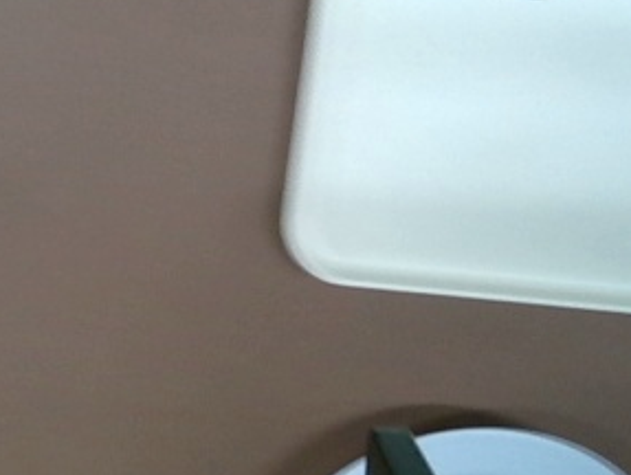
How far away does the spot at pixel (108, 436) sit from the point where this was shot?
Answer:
Around 476 millimeters
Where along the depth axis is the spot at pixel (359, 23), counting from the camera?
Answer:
Around 418 millimeters
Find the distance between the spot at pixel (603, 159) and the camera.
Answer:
Around 458 millimeters
